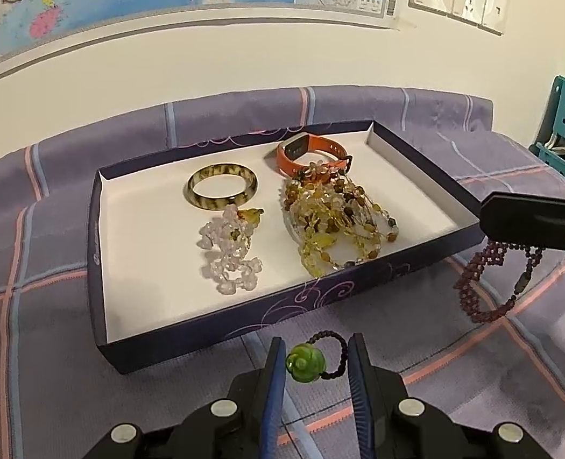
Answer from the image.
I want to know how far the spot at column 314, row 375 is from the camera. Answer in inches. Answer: 4.6 in.
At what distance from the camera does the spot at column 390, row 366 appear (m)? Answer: 0.170 m.
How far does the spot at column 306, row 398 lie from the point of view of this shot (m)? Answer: 0.156 m.
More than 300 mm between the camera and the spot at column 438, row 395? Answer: No.
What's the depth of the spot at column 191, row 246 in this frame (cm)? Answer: 23.5 cm.
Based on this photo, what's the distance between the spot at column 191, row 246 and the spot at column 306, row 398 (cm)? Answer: 13.5 cm.
